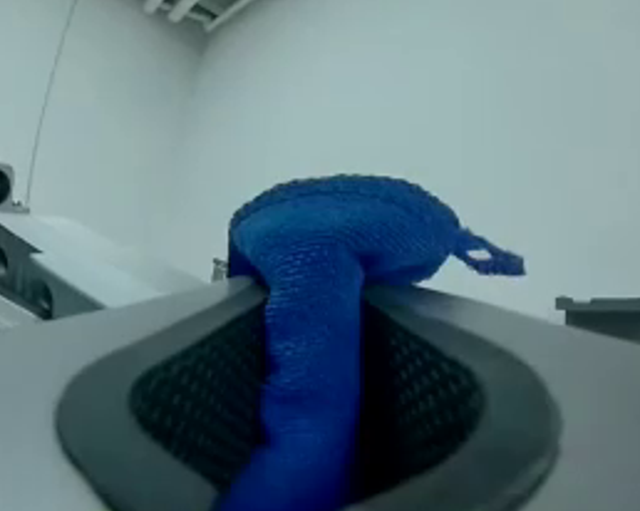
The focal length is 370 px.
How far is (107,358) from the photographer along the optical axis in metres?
0.079

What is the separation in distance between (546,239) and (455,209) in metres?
0.224

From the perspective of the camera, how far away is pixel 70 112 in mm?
1807

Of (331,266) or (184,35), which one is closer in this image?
(331,266)

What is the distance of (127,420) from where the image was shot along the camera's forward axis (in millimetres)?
75

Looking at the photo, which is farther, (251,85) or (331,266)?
(251,85)

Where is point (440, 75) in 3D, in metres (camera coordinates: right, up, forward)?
(0.334, 0.463, 0.900)

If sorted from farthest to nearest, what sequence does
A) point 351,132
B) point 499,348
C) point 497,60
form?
point 351,132 → point 497,60 → point 499,348

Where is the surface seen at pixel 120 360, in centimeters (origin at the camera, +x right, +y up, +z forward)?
(-4.1, -2.5, 7.9)

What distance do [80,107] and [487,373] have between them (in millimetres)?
2389

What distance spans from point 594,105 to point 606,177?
154 millimetres

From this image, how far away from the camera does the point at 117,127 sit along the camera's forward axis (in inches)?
78.20

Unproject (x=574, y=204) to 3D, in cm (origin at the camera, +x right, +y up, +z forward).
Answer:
(49.7, 6.4, 66.7)

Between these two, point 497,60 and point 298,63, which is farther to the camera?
point 298,63

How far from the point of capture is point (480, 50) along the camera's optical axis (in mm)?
812

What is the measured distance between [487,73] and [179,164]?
5.946 ft

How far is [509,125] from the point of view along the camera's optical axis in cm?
76.4

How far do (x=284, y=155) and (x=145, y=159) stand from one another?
119.7 centimetres

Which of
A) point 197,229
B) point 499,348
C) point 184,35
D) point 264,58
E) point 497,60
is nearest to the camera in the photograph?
point 499,348

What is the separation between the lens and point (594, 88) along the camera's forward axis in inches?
24.40

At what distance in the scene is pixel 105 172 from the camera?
1995 mm

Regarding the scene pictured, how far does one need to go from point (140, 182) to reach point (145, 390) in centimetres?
233.0

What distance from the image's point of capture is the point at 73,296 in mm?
107
